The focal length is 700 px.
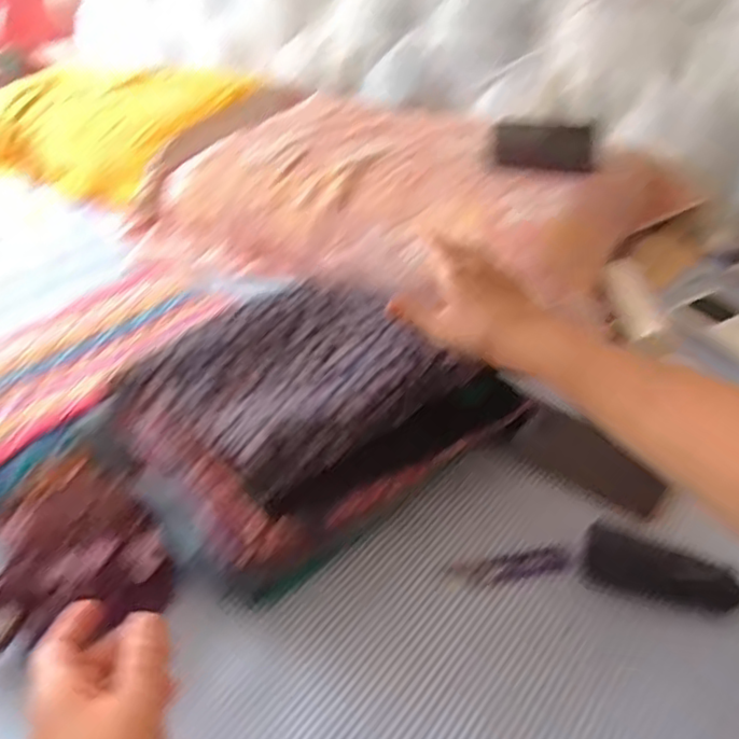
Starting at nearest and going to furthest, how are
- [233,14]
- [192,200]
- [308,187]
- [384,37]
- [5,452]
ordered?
[5,452] < [308,187] < [192,200] < [384,37] < [233,14]

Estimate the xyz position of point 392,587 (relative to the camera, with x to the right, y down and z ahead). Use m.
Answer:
(0.018, 0.164, 0.531)

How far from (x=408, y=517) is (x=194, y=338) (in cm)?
23.4

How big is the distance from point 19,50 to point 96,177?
111.1 cm

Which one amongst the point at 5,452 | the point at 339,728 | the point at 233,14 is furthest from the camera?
the point at 233,14

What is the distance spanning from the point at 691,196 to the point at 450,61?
0.428m

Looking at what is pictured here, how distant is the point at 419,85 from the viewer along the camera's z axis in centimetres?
113.3

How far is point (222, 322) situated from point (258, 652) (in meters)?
0.271

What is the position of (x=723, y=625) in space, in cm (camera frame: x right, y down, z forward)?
(24.6, 17.7, 48.6)

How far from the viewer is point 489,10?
99.4 cm

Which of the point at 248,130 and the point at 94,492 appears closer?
the point at 94,492

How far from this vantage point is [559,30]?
0.950 m

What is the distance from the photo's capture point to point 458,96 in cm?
110.9

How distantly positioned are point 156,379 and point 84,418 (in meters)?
0.075

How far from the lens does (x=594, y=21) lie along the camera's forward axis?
0.977 m

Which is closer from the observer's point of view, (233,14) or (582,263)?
(582,263)

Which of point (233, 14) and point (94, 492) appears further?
point (233, 14)

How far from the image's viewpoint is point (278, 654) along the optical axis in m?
0.481

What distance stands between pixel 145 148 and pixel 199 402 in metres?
0.767

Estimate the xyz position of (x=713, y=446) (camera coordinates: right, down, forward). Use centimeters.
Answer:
(18.7, 4.2, 37.8)

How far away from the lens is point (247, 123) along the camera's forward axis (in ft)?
3.606

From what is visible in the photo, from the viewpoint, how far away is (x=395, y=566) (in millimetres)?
539

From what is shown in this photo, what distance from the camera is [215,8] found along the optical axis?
57.25 inches
